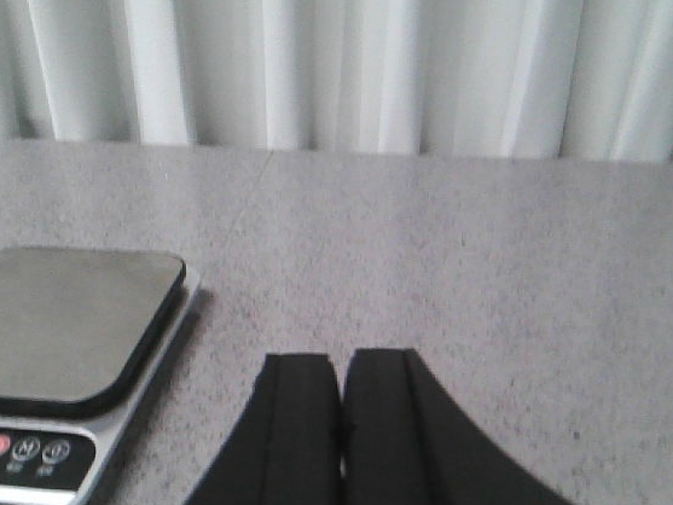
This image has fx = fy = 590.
Question: For this image, determine the depth of pixel 613,228. Report lengths in meters. Tell me briefly.
Answer: The estimated depth of pixel 613,228 from the camera is 0.521 metres.

Question: What's the straight distance from pixel 613,228 over to pixel 620,174, in meters? Tell me briefly.
Answer: Between pixel 613,228 and pixel 620,174, the distance is 0.133 metres.

Question: what is distance of pixel 570,289 to the camera
Report lengths in meters. Tell me briefly.
Answer: Measured from the camera, pixel 570,289 is 0.438 metres away.

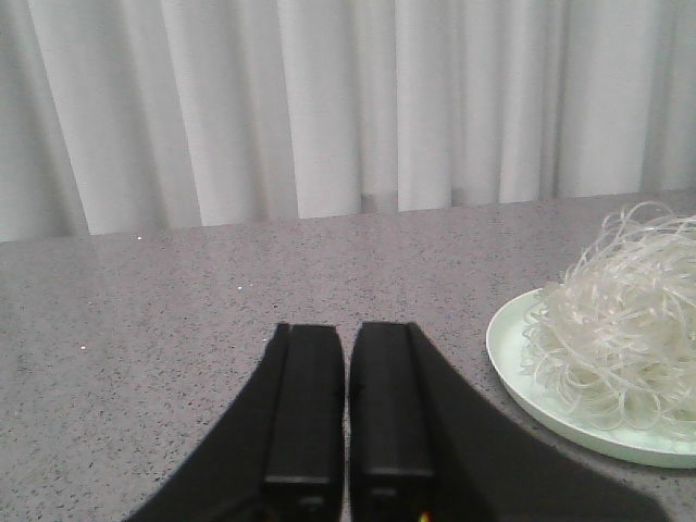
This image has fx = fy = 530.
Question: For this image, determine the depth of pixel 157,79. Report lengths in meters. Tell me briefly.
Answer: The estimated depth of pixel 157,79 from the camera is 0.685 metres.

Question: What's the straight distance from pixel 544,177 over to pixel 215,368, in meters? Tell me briefly.
Answer: Between pixel 544,177 and pixel 215,368, the distance is 0.509 metres.

Question: what is distance of pixel 544,177 to the camera
Report lengths in meters. Tell me briefly.
Answer: Measured from the camera, pixel 544,177 is 0.721 metres away.

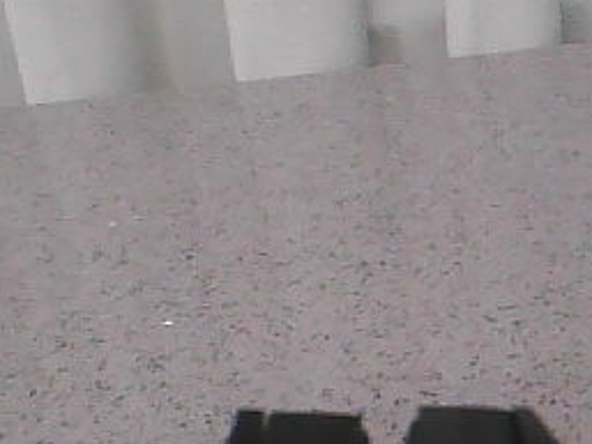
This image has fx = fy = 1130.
Question: For this image, determine the depth of pixel 475,380. Report lengths in meters. Tell me briefly.
Answer: The estimated depth of pixel 475,380 from the camera is 0.387 metres.

Question: What's the straight distance from pixel 438,226 over to pixel 346,435, in meters? Tell me briefly.
Answer: Between pixel 438,226 and pixel 346,435, the distance is 0.393 metres.

Question: what is distance of pixel 438,226 to the camera
Report lengths in meters. Tell me briefly.
Answer: Measured from the camera, pixel 438,226 is 0.498 metres away.

